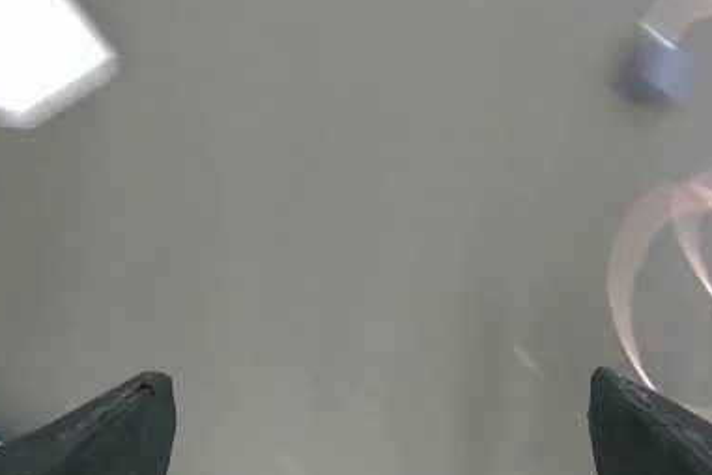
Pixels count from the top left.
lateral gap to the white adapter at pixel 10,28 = Left: 168 millimetres.
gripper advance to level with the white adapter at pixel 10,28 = 219 millimetres.
